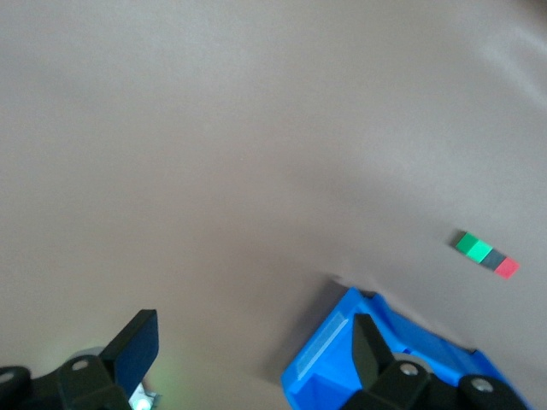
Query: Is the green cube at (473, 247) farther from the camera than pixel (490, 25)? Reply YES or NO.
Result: YES
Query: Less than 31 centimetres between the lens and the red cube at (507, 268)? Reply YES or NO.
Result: NO
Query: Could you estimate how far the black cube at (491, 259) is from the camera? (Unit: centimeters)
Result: ~56.7 centimetres
